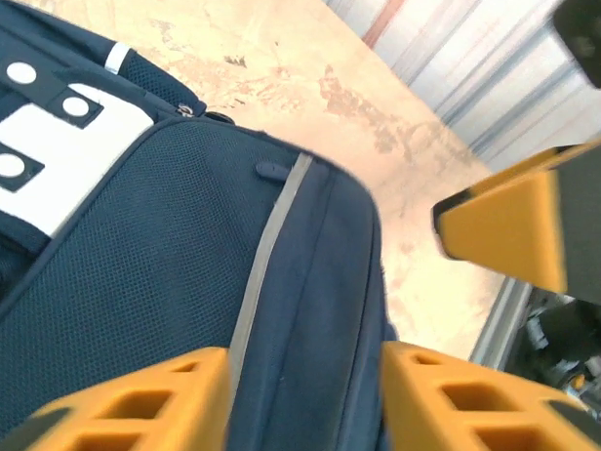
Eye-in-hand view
- How far into the scene is point <165, 185>, counting from the camera, in cm?
- 22.2 centimetres.
- How far into the scene is point <93, 307>, counting from the camera, in cm?
- 17.0 centimetres.
- How far into the scene is point <224, 204>, counting from the camera, in cm?
- 22.7 centimetres.
